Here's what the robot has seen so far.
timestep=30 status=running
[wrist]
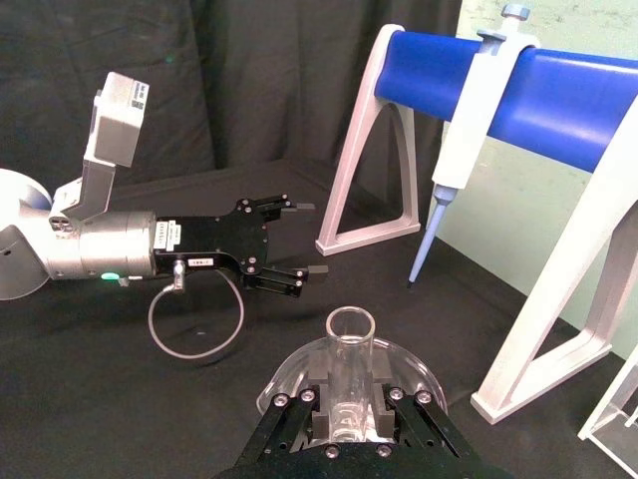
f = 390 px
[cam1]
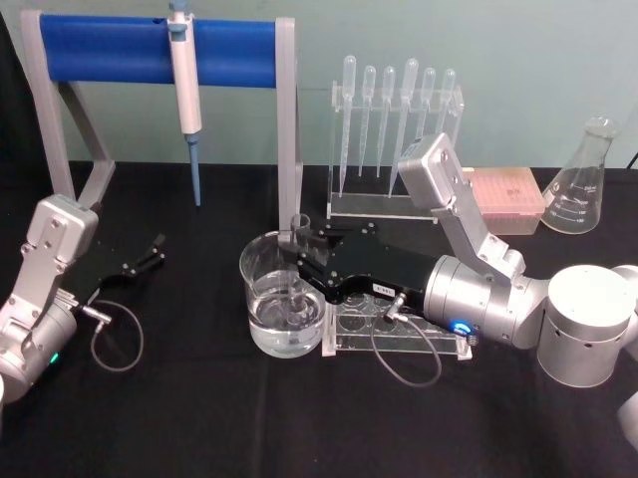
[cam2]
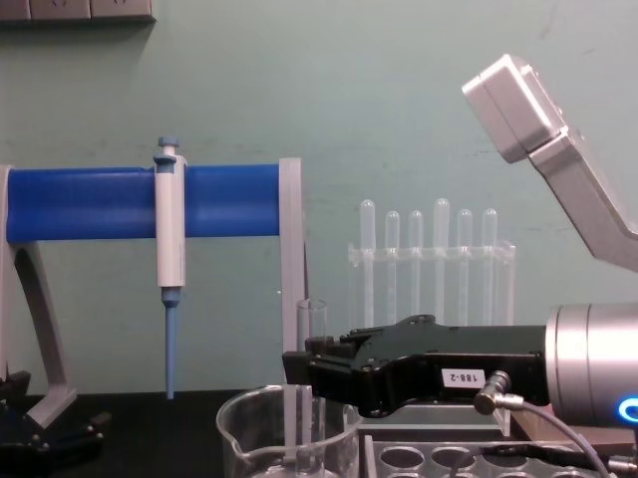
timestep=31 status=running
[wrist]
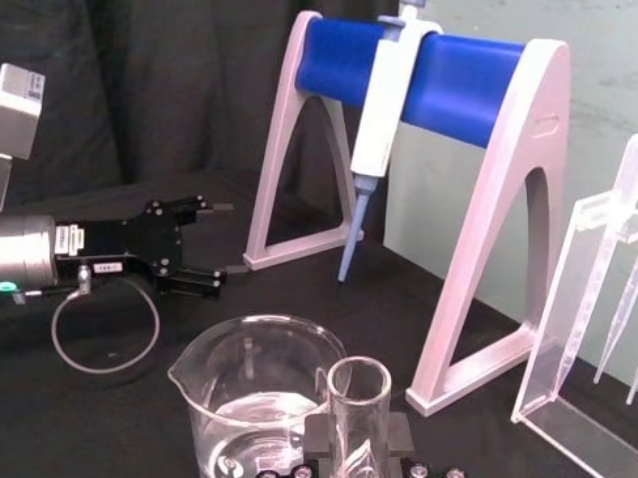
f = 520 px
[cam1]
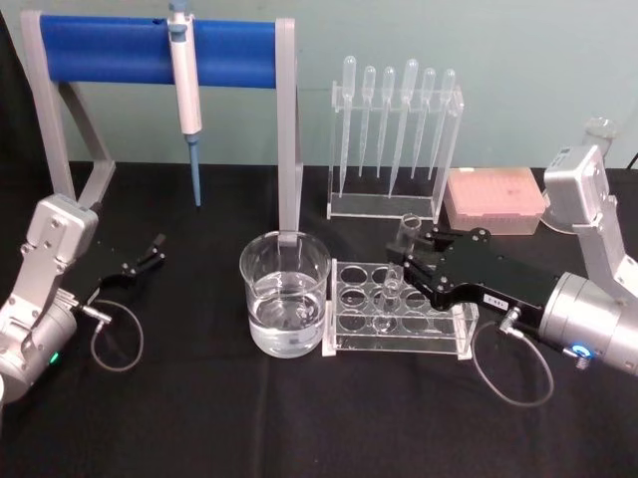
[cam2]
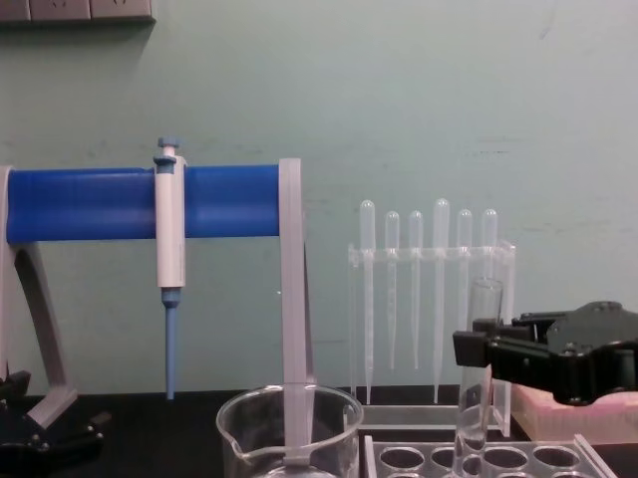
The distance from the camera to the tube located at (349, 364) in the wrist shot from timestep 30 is 14.0 cm.
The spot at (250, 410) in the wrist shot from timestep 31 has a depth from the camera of 33.8 cm.
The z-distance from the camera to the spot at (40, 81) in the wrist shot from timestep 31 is 31.8 cm.
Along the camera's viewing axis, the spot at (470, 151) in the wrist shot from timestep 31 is 87.2 cm out.
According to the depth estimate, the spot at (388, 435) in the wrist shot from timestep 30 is 13.8 cm from the camera.
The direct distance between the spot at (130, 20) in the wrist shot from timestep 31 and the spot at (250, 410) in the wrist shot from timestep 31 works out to 63.5 cm.
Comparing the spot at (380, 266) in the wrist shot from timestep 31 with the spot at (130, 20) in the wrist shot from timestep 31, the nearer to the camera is the spot at (380, 266) in the wrist shot from timestep 31.
